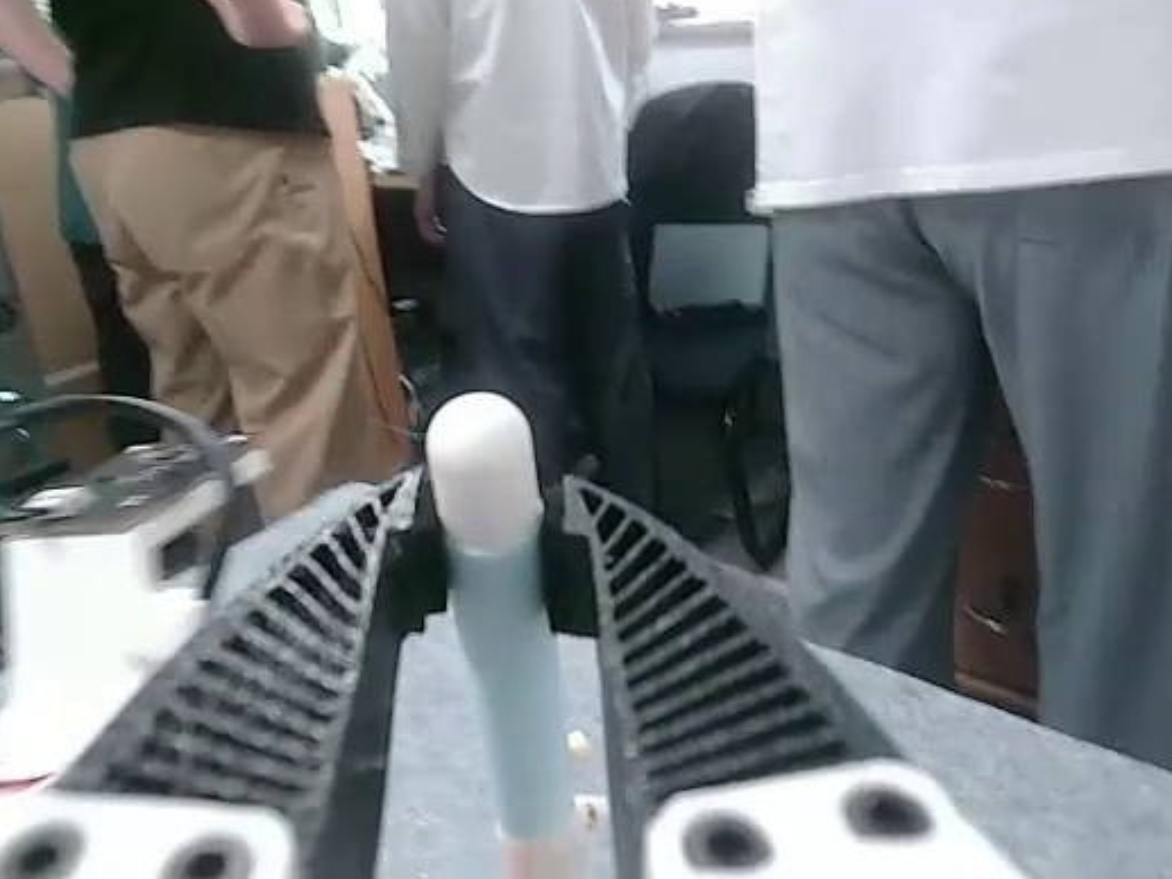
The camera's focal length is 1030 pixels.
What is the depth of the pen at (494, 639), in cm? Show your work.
Real span ≈ 1.2 cm
Edges: (462, 644), (552, 631)
Span in pixels = sqrt((552 - 462)^2 + (644 - 631)^2) = 91 px
Depth = focal length * real span / span in pixels = 1030 * 1.2 / 91 = 13.6 cm
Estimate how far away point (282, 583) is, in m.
0.104
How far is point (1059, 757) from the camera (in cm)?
48.5
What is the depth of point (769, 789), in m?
0.075
